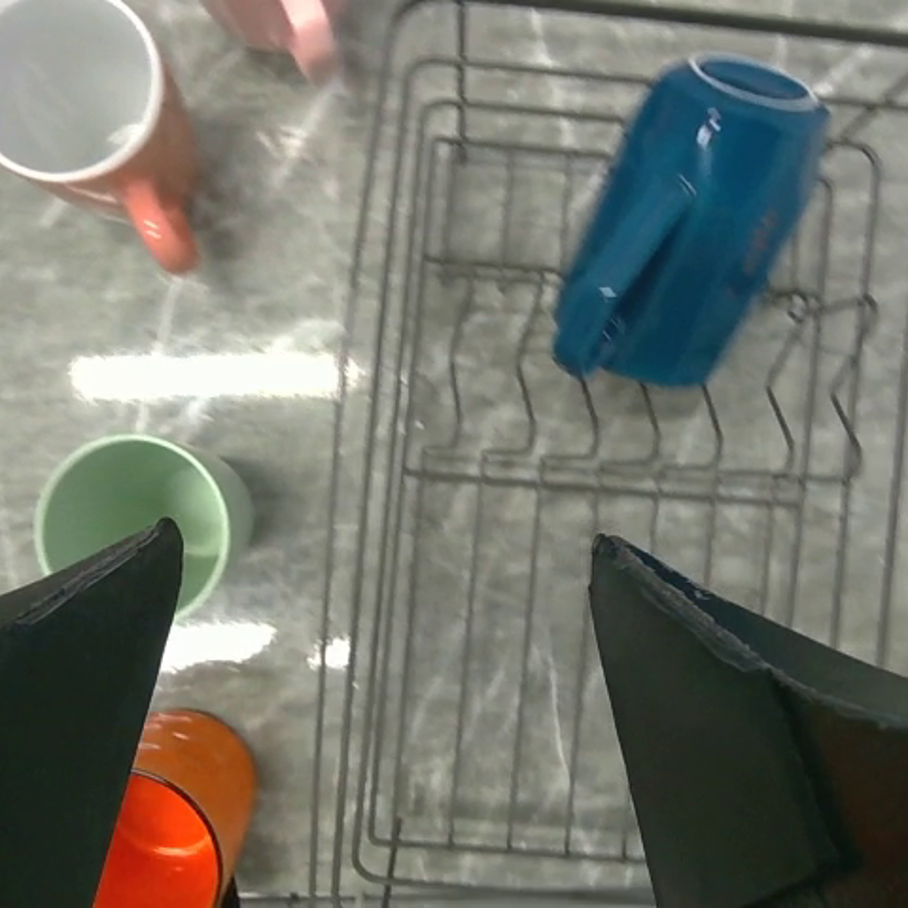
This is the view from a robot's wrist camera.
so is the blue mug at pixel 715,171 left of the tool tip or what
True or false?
False.

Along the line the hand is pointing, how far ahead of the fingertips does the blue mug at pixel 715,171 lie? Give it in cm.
16.1 centimeters.

